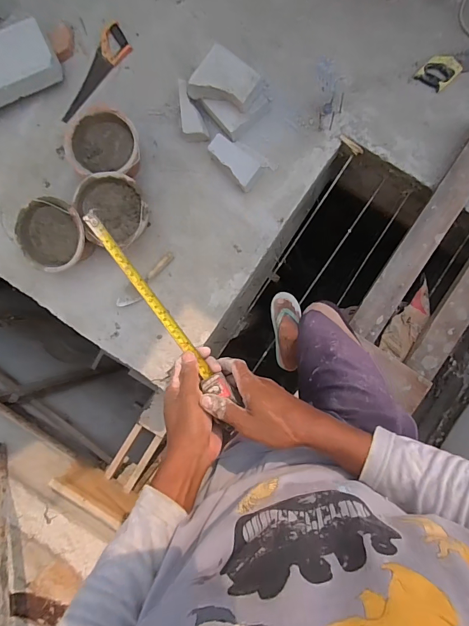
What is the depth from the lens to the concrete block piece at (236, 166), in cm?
133.9
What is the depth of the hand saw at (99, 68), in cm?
139.1
